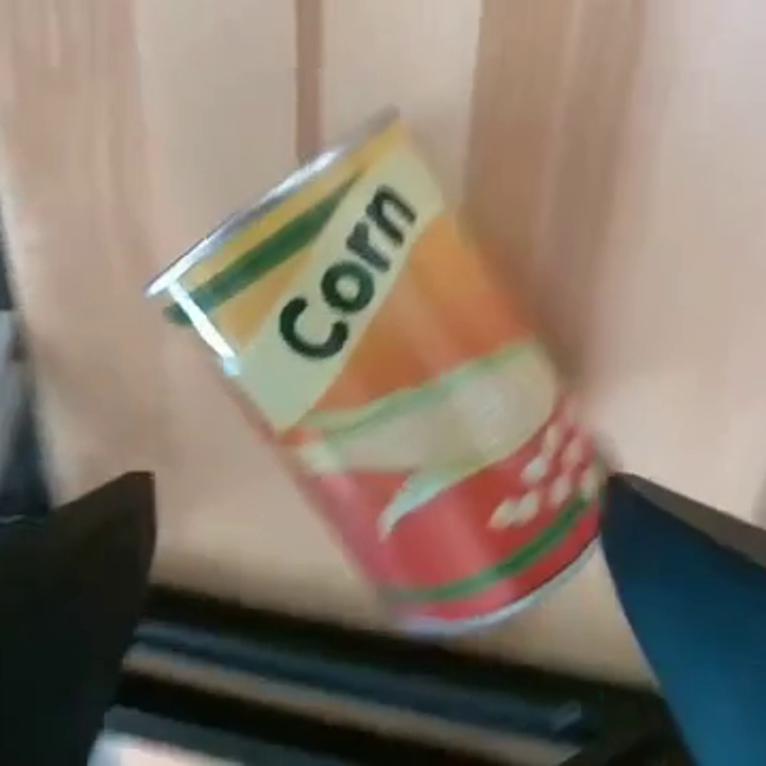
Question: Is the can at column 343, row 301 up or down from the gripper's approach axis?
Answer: Up.

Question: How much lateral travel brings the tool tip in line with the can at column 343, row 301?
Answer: 0.6 cm left.

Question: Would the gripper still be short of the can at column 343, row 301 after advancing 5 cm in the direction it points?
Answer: Nope.

